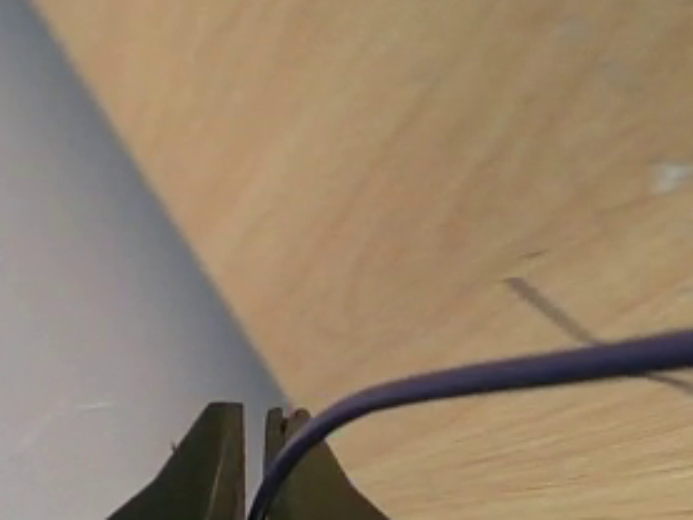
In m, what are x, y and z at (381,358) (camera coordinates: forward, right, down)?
(0.400, 0.013, 0.040)

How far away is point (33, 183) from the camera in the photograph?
0.542m

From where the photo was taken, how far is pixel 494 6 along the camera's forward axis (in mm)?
266

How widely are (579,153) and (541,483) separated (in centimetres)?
13.6

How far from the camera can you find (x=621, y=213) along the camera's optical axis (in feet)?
0.865

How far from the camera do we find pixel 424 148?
1.035 feet

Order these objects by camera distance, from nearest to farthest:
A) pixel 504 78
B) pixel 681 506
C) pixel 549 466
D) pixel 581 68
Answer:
1. pixel 581 68
2. pixel 504 78
3. pixel 681 506
4. pixel 549 466

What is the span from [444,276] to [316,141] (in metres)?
0.070

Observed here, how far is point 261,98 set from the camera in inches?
14.98

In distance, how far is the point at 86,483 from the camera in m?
0.496

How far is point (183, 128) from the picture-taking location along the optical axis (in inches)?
17.65

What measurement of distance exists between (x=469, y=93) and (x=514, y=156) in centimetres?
2.2

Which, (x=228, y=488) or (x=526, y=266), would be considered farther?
(x=526, y=266)

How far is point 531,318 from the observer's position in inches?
12.28

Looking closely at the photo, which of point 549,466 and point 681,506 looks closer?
point 681,506

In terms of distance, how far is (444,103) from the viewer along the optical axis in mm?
299

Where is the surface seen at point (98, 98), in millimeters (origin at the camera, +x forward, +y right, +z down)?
(511, -130, -84)

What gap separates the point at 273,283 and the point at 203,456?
33.3 centimetres

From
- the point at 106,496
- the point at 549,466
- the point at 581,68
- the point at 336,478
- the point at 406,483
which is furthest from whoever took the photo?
the point at 106,496

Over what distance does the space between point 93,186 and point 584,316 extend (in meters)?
0.342

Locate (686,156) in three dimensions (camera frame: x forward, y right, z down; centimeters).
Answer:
(24.0, 7.9, -2.4)

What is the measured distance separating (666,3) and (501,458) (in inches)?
7.38

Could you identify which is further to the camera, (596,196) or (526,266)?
(526,266)
